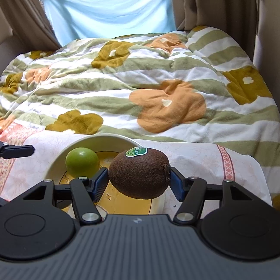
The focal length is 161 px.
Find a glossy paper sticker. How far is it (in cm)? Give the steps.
Pixel: (136, 151)
Opposite edges: (125, 154), (147, 148)
Size in the image = sqrt((147 - 125)**2 + (154 - 148)**2) = 23 px
Real size ~ 1.9 cm
Depth = focal length * real size / size in the image = 161 * 1.9 / 23 = 13.3 cm
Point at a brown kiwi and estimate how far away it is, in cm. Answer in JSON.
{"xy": [140, 173], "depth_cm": 12.0}
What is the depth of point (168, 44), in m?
0.83
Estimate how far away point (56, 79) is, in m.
0.85
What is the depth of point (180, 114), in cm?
52.5
